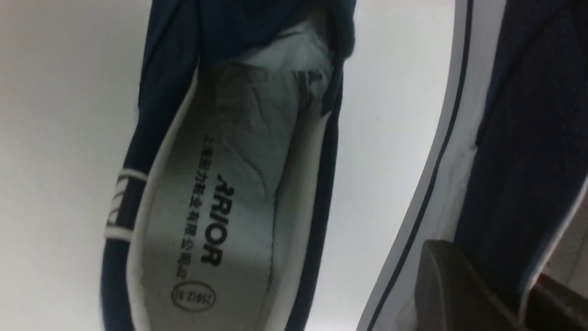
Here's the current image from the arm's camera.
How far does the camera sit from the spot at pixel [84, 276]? 7.1 in
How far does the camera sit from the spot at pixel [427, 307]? 4.2 in
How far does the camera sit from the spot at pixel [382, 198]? 9.5 in
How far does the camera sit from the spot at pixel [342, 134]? 9.3 in
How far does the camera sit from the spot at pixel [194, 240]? 6.7 in
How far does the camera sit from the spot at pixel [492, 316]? 3.3 in
